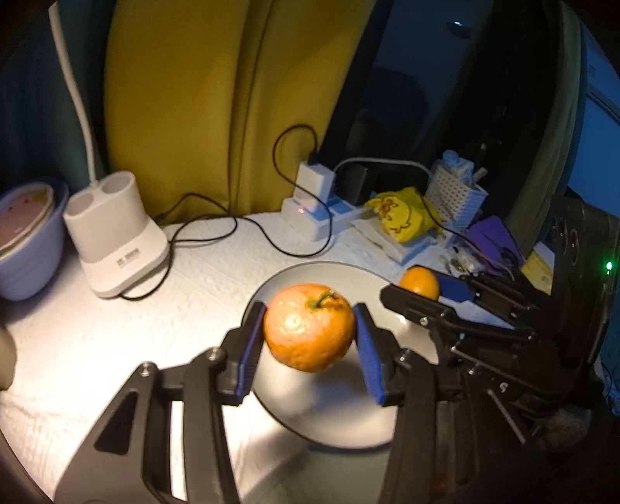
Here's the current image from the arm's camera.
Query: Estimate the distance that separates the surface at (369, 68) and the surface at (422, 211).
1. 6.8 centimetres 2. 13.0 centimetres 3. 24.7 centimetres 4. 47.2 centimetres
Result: 3
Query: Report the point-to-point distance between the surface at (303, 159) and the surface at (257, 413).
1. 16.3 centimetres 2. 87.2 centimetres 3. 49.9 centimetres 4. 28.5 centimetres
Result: 4
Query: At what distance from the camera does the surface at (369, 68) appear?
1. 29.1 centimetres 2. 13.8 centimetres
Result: 1
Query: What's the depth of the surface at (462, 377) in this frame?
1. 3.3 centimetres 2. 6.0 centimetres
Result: 2
